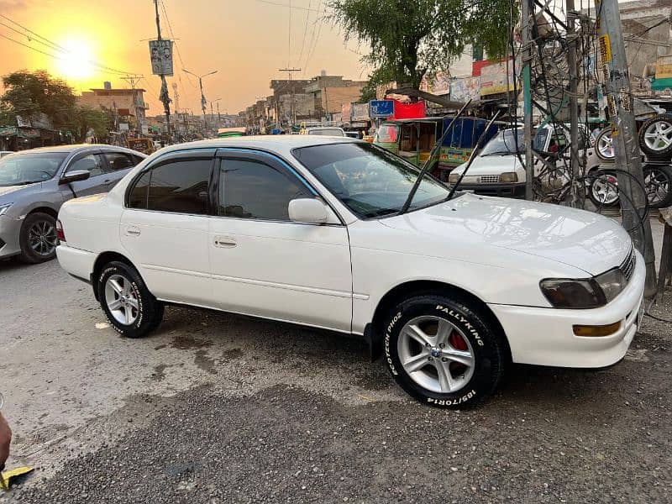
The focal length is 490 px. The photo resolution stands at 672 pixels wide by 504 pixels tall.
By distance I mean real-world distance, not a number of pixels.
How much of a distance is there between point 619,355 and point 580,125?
209 inches

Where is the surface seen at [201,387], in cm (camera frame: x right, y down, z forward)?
(-96, 97, 352)

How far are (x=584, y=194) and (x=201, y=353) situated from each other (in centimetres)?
487

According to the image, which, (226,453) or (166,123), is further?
(166,123)

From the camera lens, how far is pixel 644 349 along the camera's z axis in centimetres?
368

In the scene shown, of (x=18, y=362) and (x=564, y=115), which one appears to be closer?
(x=18, y=362)

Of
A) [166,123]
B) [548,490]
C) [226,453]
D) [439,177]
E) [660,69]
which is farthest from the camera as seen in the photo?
[166,123]

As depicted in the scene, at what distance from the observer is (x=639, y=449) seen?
8.43 ft

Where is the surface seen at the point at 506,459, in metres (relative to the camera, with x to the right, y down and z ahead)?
(0.88, 1.08, 2.56)

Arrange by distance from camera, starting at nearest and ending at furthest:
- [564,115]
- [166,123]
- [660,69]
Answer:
1. [564,115]
2. [660,69]
3. [166,123]

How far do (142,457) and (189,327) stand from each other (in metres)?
2.01

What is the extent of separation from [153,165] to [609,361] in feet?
12.0

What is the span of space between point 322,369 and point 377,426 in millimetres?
860

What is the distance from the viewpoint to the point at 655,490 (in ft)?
7.50

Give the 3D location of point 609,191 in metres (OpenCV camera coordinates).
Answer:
(4.94, -1.10, 8.93)

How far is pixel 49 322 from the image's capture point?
5102 mm

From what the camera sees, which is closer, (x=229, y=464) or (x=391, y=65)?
(x=229, y=464)

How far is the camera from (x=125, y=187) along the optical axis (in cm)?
432

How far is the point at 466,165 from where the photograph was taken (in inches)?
141

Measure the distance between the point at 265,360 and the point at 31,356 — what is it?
83.5 inches

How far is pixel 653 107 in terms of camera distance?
949 cm

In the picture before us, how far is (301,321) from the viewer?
11.3 ft

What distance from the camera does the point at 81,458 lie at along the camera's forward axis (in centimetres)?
279
